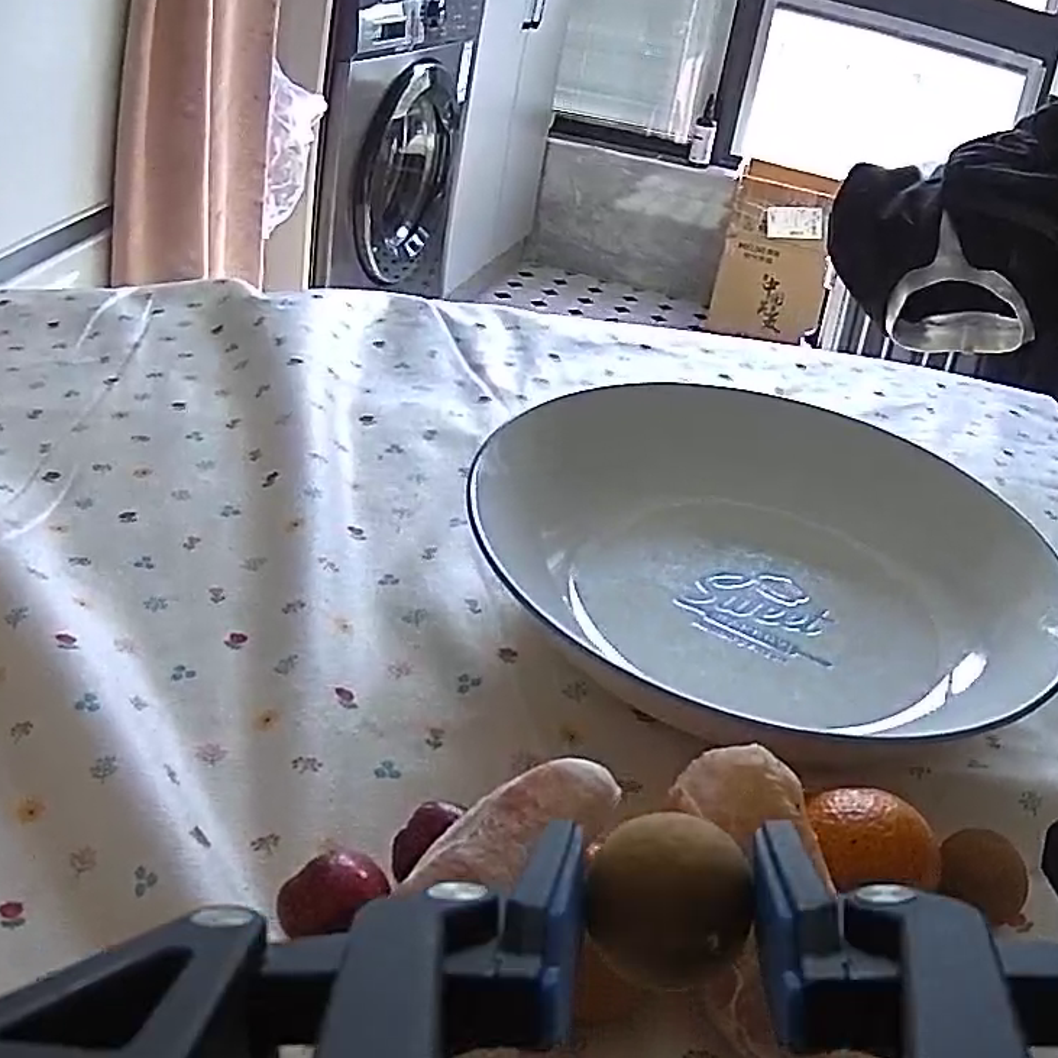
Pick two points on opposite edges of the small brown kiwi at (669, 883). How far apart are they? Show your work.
Real size ≈ 2.3 cm
Opposite edges: (669, 812), (669, 989)
Size in pixels = 989 − 812 = 177 px
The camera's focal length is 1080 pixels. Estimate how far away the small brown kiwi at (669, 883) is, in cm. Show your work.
Distance from the camera = focal length × real size / size in pixels = 1080 × 2.3 / 177 = 14.0 cm
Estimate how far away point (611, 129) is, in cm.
277.8
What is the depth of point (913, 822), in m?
0.246
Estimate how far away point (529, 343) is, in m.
0.528
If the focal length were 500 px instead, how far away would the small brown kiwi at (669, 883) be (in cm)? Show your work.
Distance from the camera = focal length × real size / size in pixels = 500 × 2.3 / 177 = 6.5 cm
